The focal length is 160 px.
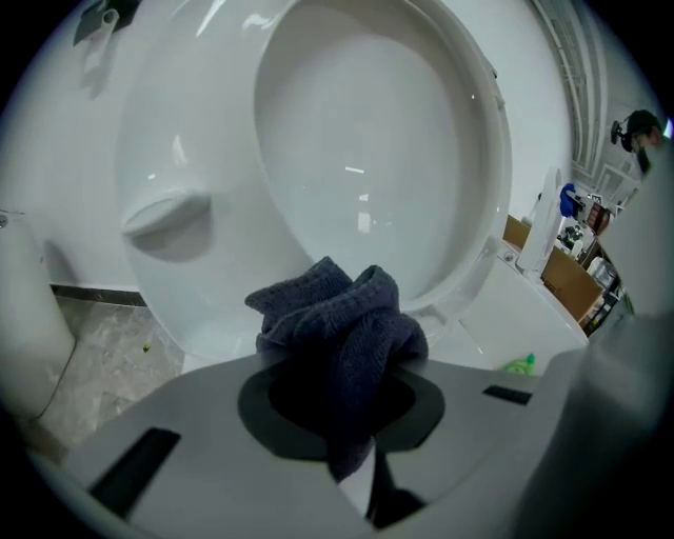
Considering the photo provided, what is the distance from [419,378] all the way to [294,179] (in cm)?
14.1

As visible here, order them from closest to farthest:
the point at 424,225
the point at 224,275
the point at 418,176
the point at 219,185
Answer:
the point at 219,185, the point at 224,275, the point at 418,176, the point at 424,225

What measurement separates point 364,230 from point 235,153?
0.117m

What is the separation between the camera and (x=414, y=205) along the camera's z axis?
5.80 inches

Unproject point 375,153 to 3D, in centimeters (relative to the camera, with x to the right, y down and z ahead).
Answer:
(3.1, -9.3, 11.2)

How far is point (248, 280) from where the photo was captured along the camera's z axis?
0.116 meters

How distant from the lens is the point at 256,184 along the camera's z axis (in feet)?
0.314

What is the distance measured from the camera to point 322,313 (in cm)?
8.6

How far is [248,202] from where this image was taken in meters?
0.099

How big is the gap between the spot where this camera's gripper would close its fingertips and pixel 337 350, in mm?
29

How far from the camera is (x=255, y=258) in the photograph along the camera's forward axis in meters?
0.114

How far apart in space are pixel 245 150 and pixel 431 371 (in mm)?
169

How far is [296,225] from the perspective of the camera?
0.388 feet

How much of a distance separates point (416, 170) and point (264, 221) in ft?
0.475

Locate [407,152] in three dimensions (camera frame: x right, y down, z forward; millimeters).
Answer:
(64, -104, 119)

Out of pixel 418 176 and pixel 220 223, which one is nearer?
pixel 220 223

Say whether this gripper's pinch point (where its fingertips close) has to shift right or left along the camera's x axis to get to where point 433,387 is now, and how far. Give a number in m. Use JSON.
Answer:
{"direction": "right", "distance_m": 0.034}

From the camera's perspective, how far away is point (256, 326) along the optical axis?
4.64 inches

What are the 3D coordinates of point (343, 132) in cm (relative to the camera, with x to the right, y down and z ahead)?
(0.5, -10.1, 9.8)

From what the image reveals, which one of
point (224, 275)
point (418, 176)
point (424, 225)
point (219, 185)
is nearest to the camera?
point (219, 185)

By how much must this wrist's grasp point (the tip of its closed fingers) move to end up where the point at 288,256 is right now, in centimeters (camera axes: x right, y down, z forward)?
(-4.7, -6.2, 1.5)

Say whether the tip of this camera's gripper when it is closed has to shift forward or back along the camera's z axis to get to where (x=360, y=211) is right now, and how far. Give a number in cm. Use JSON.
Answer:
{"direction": "forward", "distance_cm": 2.1}

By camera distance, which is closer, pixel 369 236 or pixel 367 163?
pixel 367 163

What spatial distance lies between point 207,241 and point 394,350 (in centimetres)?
14.3

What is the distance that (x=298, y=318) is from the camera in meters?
0.089

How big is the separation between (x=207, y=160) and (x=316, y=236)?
0.318 feet
